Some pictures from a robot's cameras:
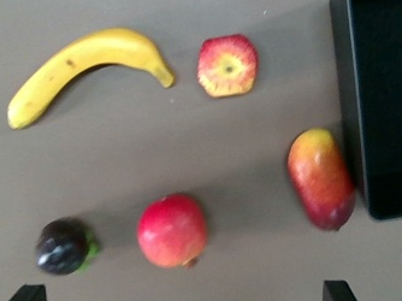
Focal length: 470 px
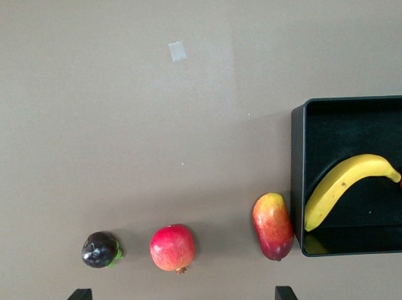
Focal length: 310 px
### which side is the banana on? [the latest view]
right

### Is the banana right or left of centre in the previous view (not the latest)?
left

